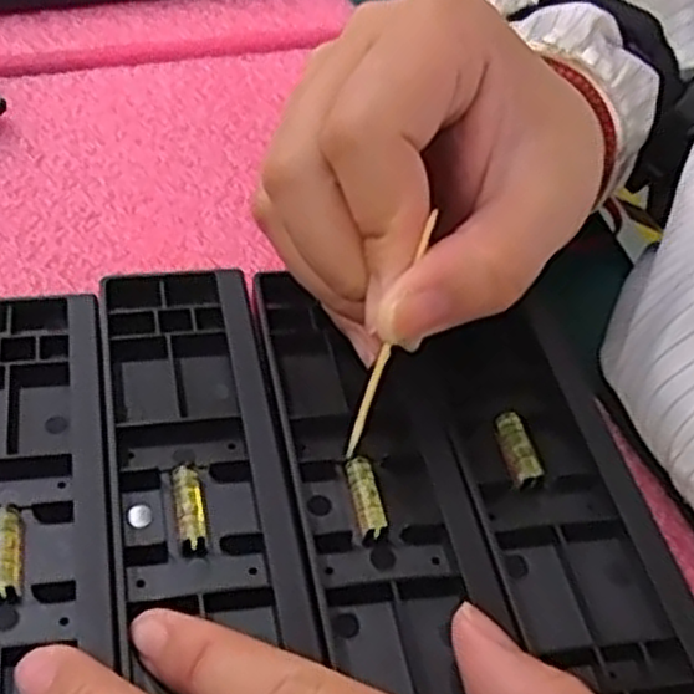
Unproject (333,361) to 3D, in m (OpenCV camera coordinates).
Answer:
(-0.005, 0.004, 0.257)

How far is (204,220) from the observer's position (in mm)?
295

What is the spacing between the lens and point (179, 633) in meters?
0.177

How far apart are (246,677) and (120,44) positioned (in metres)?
0.285

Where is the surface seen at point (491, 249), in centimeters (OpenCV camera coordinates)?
(3.2, -2.2, 20.8)

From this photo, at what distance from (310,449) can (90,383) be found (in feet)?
0.197

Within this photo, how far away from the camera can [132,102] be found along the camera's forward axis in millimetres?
336

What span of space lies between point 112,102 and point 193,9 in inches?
3.19

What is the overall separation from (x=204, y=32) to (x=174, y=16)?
1.7 cm

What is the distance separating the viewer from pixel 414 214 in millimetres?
206

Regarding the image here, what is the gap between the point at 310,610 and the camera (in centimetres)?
19.7

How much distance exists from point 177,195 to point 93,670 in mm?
179

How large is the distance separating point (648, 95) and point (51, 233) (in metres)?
0.198

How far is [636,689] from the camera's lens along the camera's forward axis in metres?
0.193

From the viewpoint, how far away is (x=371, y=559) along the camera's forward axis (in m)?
0.212

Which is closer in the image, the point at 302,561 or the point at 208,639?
the point at 208,639

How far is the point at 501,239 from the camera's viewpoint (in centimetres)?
21.1

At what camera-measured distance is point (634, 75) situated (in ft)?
1.004

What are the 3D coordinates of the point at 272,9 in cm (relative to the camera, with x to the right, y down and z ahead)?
(-3.4, -14.7, 40.0)
